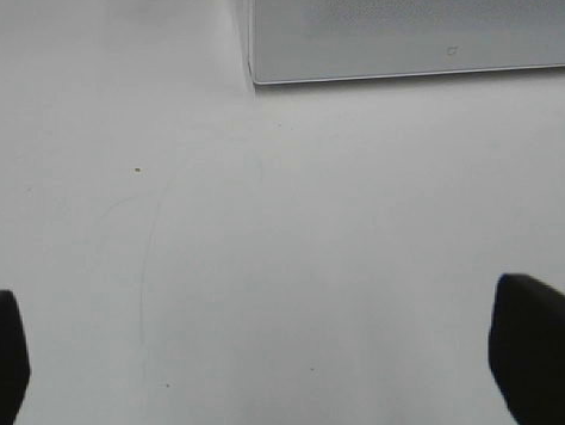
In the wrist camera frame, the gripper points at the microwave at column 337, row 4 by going up.
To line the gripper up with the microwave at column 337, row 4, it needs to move 0.068 m to the right.
